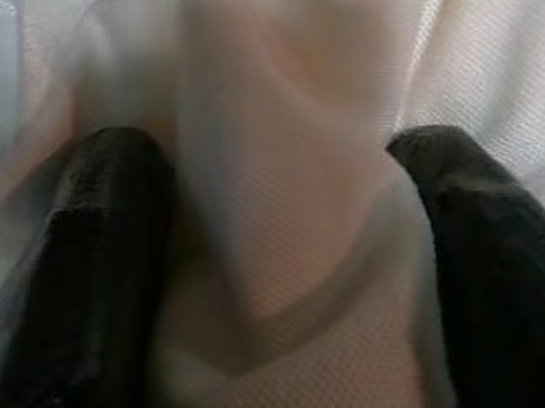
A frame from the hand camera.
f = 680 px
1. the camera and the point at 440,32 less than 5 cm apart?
No
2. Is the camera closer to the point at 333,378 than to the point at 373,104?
Yes
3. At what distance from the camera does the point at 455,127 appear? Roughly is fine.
9 cm
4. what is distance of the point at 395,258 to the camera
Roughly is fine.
7 cm
